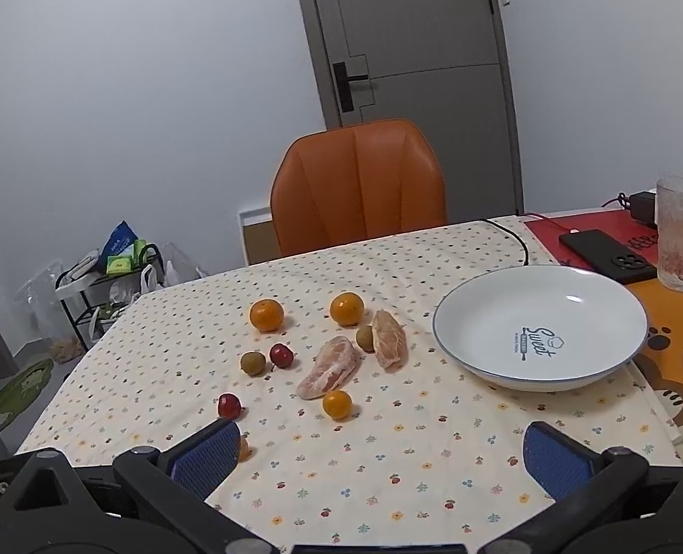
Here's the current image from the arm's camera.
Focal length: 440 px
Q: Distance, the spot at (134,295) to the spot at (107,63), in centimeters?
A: Roughly 121.2 cm.
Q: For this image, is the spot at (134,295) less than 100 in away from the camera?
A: Yes.
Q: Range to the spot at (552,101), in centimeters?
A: Roughly 146.3 cm.
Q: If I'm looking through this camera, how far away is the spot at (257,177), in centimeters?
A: Roughly 211.8 cm.
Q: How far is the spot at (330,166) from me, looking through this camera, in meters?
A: Roughly 1.235 m.
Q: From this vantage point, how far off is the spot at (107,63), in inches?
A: Roughly 72.9 in.
